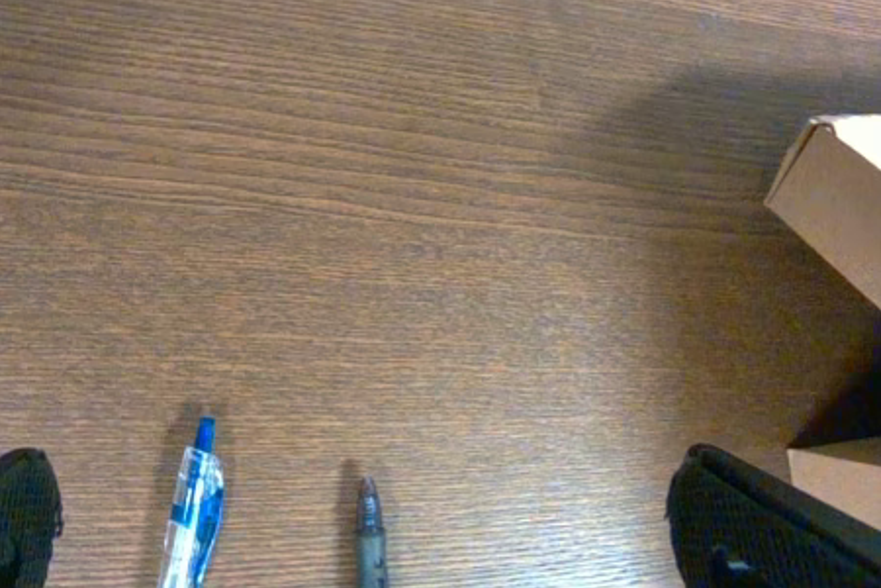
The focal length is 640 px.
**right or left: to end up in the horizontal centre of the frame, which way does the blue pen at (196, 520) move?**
right

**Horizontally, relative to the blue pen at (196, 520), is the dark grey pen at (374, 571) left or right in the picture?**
right

